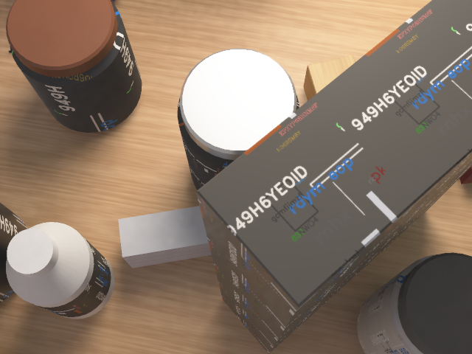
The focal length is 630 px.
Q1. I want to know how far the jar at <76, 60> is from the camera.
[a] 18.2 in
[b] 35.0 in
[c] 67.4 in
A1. [a]

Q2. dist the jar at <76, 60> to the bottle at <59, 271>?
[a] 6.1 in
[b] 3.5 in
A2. [a]

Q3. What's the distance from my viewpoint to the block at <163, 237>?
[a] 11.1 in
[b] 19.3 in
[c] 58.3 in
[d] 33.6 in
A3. [b]

